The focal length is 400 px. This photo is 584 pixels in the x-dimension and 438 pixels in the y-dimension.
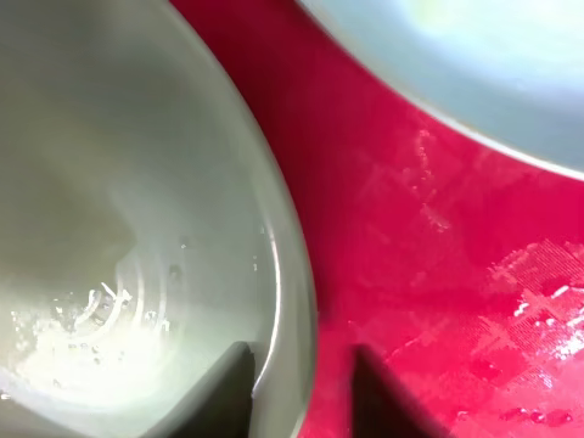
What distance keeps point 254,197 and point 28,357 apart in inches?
3.95

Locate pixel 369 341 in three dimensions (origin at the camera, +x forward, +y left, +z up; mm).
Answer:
(110, -22, -34)

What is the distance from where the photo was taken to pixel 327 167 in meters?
0.10

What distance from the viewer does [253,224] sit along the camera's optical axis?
0.10m

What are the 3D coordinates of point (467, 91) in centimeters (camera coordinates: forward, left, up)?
(7.8, -3.5, 2.5)

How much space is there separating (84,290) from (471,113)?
11.4cm

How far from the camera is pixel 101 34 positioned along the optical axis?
0.296ft

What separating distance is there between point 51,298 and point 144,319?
0.100 ft

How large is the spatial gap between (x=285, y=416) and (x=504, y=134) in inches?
3.91

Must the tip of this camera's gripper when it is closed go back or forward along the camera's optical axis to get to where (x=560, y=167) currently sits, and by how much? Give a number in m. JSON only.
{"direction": "back", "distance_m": 0.021}

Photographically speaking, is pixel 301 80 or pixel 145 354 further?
pixel 145 354

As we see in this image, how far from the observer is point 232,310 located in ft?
0.36

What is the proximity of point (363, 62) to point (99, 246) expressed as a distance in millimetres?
86

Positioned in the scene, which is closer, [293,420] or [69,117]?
[69,117]

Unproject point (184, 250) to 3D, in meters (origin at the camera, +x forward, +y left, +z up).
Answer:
(0.107, 0.029, -0.008)

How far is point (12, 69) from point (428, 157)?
104 millimetres

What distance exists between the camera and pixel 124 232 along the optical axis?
109 millimetres

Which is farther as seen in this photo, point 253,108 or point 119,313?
point 119,313

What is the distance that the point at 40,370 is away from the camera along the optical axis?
13.3 cm

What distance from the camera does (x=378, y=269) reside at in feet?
0.33

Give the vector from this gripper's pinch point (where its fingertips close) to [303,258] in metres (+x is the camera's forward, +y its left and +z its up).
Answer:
(0.008, -0.001, 0.024)

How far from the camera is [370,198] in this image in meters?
0.10

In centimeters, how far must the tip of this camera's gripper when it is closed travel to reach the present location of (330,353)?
2.3

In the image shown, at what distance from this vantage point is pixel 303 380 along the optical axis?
114mm

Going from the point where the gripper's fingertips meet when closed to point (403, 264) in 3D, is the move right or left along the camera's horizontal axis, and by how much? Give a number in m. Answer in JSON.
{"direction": "right", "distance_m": 0.027}
